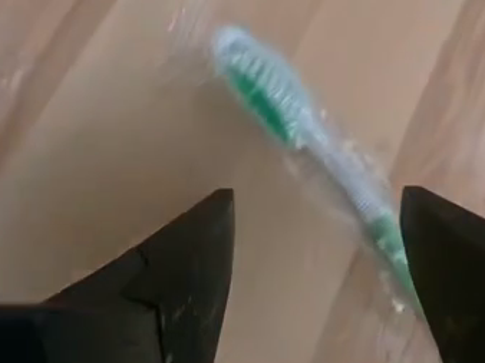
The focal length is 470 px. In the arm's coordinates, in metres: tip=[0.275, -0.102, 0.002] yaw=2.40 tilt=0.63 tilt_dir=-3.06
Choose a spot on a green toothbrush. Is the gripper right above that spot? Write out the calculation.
Green toothbrush: at (343, 175)
Spot straight below the gripper: (295, 196)
Gap right in the image: about 0.015 m
Gap up in the image: about 0.006 m
Image right, in the arm's axes = (cos(yaw), sin(yaw)) = (cos(2.40), sin(2.40)) = (-0.737, 0.675)
Image up, in the arm's axes = (-sin(yaw), cos(yaw)) = (-0.675, -0.737)
Move = gap right * image right + gap up * image up = 0.015 * (-0.737, 0.675) + 0.006 * (-0.675, -0.737) = (-0.015, 0.006) m
Goal = tip + move = (0.275, -0.102) + (-0.015, 0.006) = (0.260, -0.096) m
Length of the move = sqrt((-0.015)^2 + 0.006^2) = 0.016 m
Lined up (within 0.02 m)? 0.016 < 0.02, so yes
